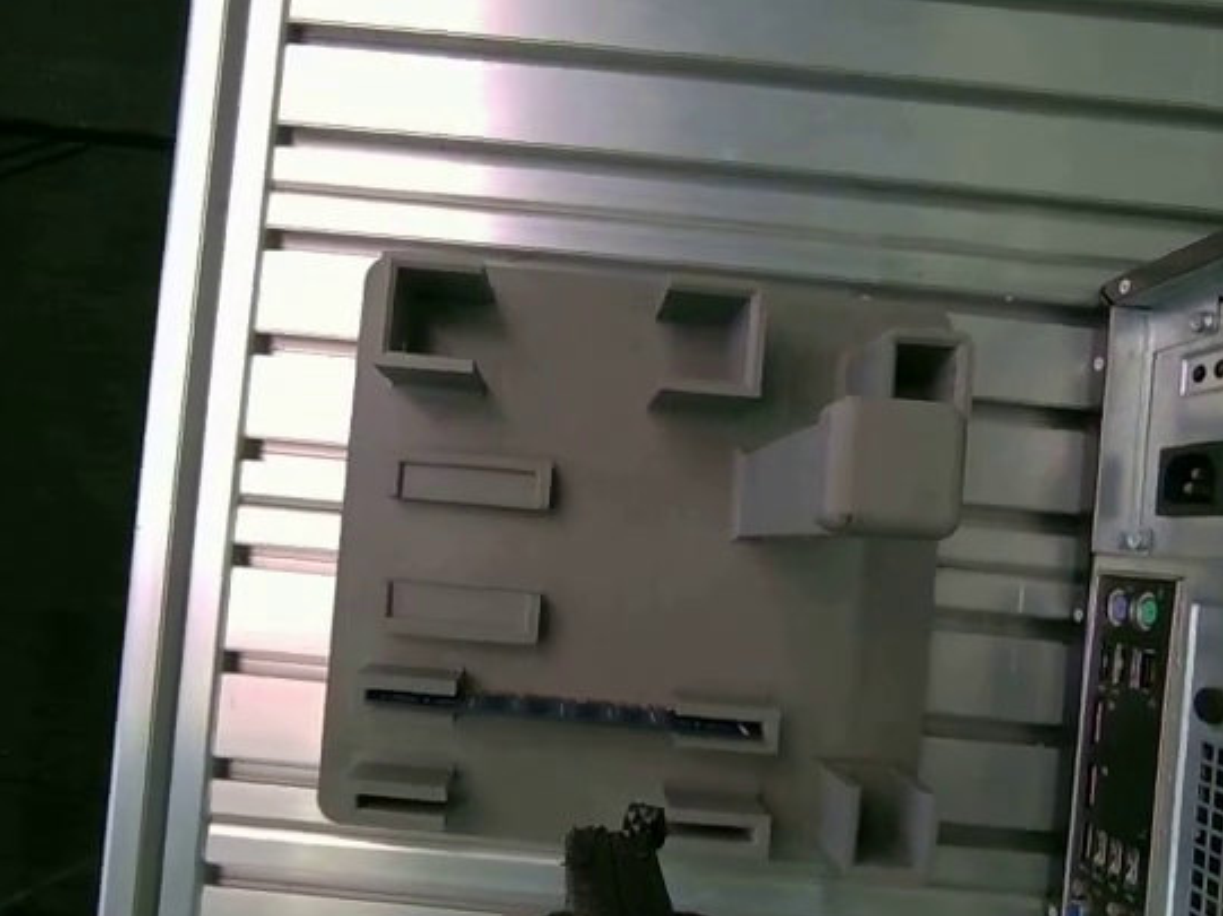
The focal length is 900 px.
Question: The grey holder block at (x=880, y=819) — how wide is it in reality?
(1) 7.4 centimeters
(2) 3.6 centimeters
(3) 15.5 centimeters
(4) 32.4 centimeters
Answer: (2)

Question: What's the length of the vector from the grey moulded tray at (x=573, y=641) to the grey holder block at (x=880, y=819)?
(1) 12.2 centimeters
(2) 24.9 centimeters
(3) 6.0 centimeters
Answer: (1)

